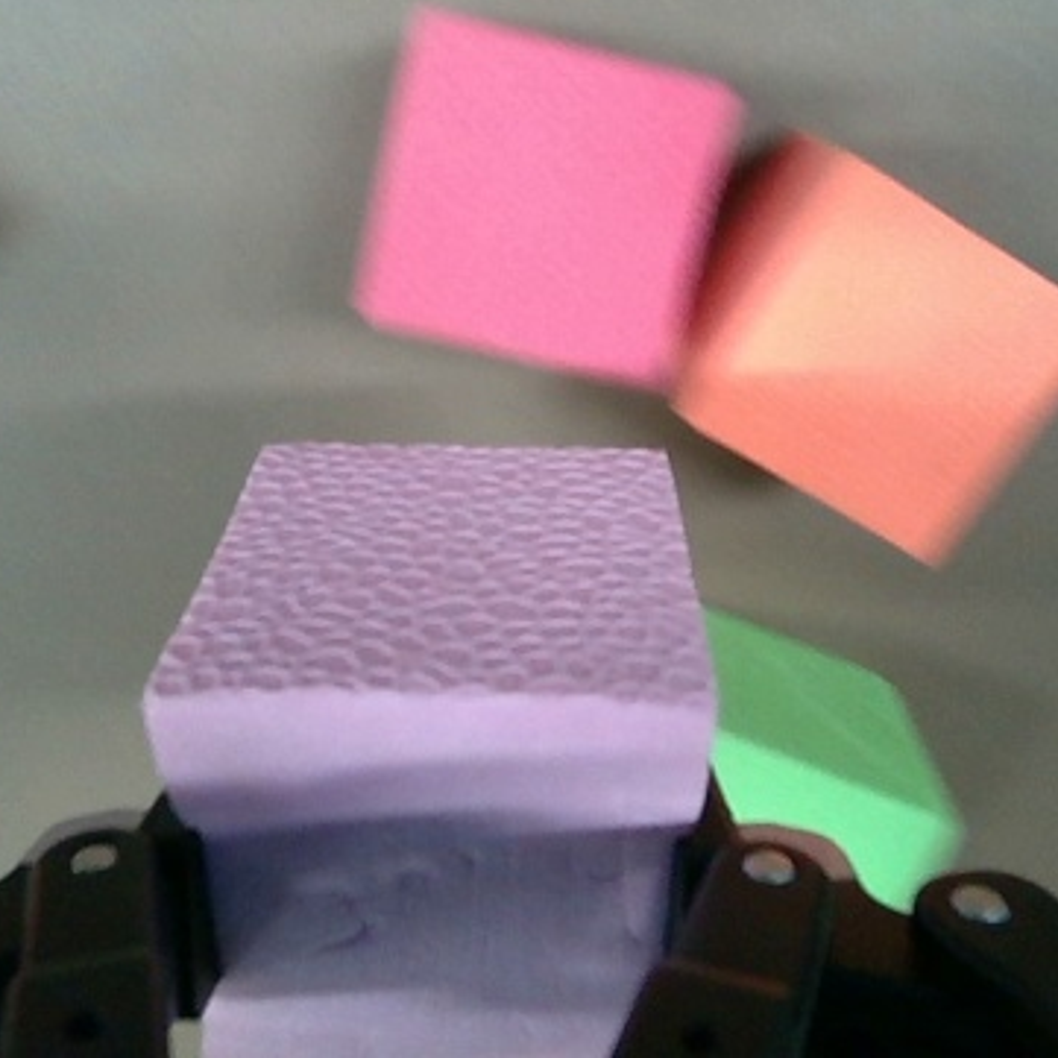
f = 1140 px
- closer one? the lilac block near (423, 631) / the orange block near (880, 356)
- Looks like the lilac block.
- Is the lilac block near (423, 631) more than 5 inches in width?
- Nope
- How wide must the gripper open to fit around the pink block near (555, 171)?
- I'd put it at 2.5 inches.
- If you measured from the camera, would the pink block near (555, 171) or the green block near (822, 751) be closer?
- The pink block, I think.
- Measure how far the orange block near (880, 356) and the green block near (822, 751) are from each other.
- Straight line: 3.7 inches.
